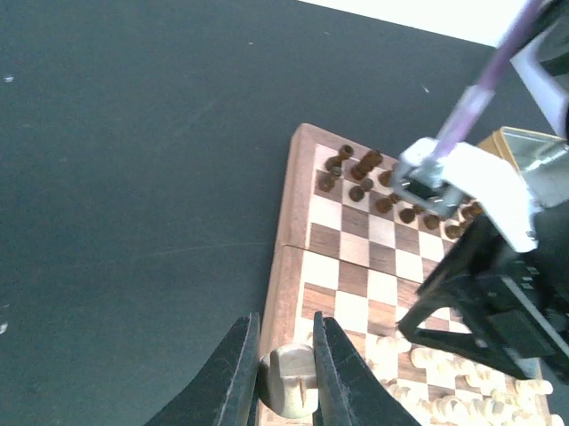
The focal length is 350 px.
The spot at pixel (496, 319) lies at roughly 7 in from the camera.
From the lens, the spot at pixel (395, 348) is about 11 in away.
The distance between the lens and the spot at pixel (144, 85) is 13 in.
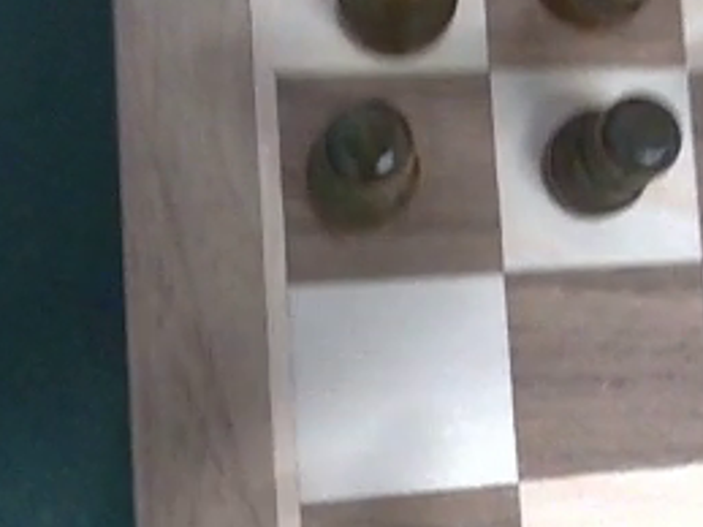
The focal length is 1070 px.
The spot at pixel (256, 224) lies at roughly 6 in from the camera.
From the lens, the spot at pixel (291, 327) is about 6 in away.
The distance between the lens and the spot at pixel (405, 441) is 6 in.
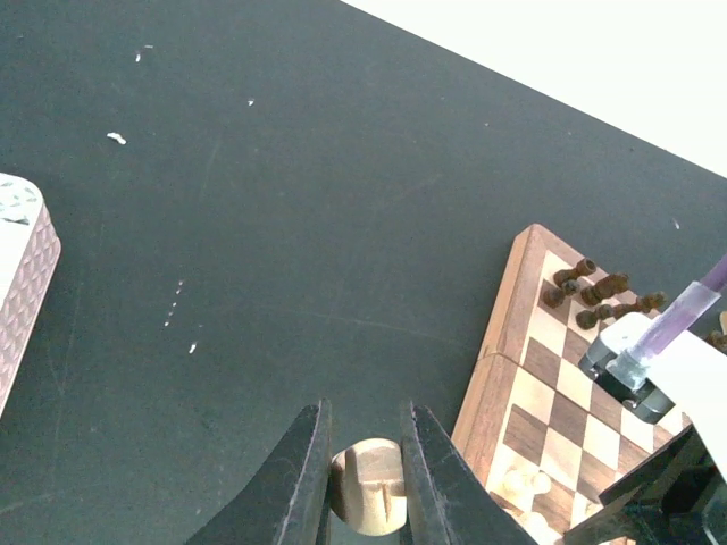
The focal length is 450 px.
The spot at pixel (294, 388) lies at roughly 11 in from the camera.
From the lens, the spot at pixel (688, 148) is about 26 in away.
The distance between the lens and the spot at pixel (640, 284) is 18 in.
